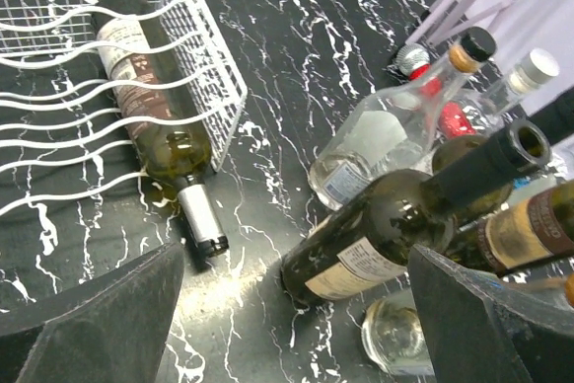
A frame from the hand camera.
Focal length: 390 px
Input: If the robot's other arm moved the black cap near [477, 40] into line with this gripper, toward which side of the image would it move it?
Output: Left.
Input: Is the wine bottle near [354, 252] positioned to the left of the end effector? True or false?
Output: False.
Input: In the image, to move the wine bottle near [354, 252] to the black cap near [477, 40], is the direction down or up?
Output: Up.
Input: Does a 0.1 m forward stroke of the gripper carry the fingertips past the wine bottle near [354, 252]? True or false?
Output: True.
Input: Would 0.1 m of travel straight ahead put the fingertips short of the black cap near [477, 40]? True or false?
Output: True.
